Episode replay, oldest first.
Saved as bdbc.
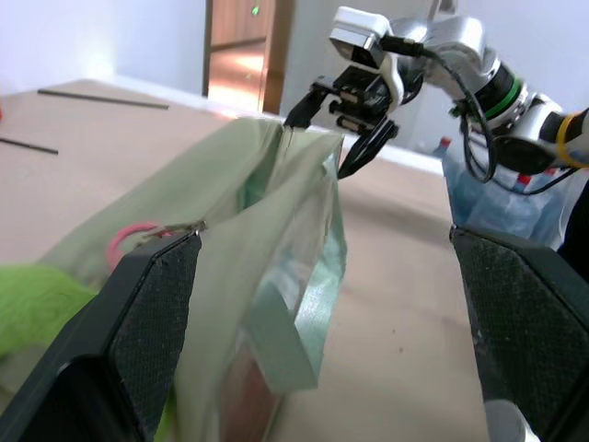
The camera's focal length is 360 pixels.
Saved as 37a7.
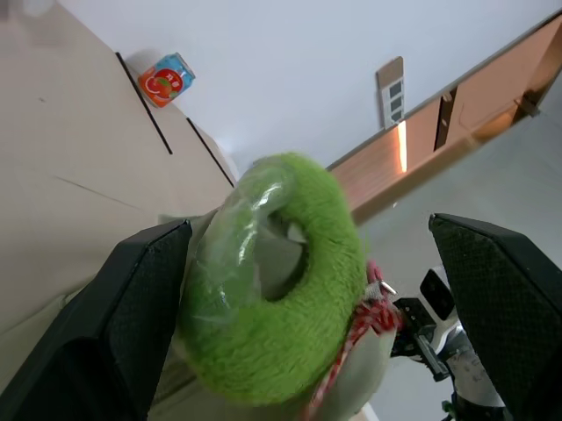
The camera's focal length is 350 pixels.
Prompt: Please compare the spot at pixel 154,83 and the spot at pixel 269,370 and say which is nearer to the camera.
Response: The spot at pixel 269,370.

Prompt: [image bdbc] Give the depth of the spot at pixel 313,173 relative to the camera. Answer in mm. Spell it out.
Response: Two hundred nineteen millimetres.

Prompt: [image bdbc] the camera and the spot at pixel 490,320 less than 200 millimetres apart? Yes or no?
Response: Yes.

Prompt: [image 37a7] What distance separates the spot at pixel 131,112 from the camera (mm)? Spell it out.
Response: Four hundred eighty-three millimetres.

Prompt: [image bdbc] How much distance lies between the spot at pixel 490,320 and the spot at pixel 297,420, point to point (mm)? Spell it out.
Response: One hundred eighty-six millimetres.

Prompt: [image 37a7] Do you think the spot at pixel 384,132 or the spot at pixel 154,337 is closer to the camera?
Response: The spot at pixel 154,337.

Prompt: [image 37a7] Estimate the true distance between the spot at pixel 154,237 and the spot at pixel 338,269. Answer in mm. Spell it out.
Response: Forty-nine millimetres.

